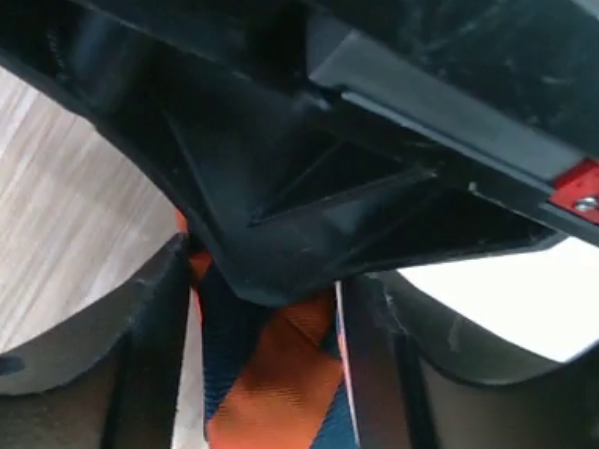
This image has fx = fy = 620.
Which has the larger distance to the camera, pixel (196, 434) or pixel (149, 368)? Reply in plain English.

Measured from the camera, the farther of pixel (196, 434) and pixel (149, 368) is pixel (196, 434).

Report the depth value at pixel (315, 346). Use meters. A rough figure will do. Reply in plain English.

Judging by eye, pixel (315, 346) is 0.15 m from the camera.

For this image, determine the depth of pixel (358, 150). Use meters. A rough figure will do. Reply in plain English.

From the viewpoint of this photo, pixel (358, 150) is 0.09 m away.

